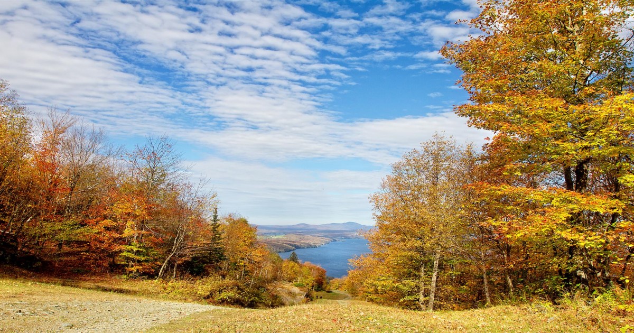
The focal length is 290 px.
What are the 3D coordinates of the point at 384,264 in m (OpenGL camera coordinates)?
(4.60, -6.64, -19.94)

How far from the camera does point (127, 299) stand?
1545 cm

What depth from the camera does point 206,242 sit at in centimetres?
2708

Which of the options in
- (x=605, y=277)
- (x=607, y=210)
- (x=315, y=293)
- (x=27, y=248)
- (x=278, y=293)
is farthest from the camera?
(x=315, y=293)

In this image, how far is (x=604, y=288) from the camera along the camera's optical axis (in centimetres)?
915

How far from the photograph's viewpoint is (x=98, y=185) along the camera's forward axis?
2797 centimetres

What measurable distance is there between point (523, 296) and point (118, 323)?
15.1m

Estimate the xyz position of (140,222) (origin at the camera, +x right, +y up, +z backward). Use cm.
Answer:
(-1514, -477, -2520)

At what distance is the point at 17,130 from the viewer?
20.7 m

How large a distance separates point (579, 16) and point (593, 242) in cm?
800

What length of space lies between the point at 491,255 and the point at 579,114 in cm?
988

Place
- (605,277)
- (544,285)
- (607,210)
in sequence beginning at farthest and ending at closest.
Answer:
(544,285)
(605,277)
(607,210)

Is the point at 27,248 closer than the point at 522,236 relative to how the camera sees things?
No

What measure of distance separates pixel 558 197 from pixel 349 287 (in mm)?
58420

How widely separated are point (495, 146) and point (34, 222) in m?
29.7

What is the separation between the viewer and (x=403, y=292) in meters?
19.7

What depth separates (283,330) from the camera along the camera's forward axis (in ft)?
28.3

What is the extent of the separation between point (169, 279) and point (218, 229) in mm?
17644

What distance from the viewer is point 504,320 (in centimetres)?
936

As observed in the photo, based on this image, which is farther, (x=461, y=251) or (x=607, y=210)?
(x=461, y=251)

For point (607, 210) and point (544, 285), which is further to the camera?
point (544, 285)

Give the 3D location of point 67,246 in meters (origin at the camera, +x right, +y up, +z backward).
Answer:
(-20.32, -6.53, -24.00)

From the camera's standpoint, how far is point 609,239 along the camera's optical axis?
7859 mm
